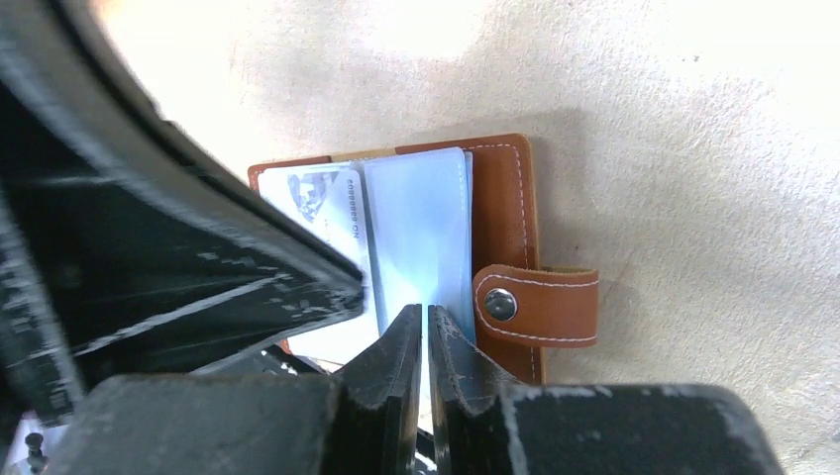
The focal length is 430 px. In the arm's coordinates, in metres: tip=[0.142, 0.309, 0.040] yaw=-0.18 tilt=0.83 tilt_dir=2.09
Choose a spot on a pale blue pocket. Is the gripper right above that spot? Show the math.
Pale blue pocket: at (421, 228)
Going straight down, the gripper lands at: (465, 296)
Gap right in the image ≈ -0.007 m
Gap up in the image ≈ 0.030 m
Image right, in the arm's axes = (cos(yaw), sin(yaw)) = (cos(-0.18), sin(-0.18)) = (0.984, -0.179)
Image up, in the arm's axes = (-sin(yaw), cos(yaw)) = (0.179, 0.984)
Move = gap right × image right + gap up × image up = -0.007 × (0.984, -0.179) + 0.030 × (0.179, 0.984) = (-0.002, 0.031) m
New position = tip + move = (0.142, 0.309) + (-0.002, 0.031) = (0.140, 0.340) m
Length of the move = √((-0.002)² + 0.031²) = 0.031 m
Lined up (within 0.02 m)? 0.031 ≥ 0.02, so no
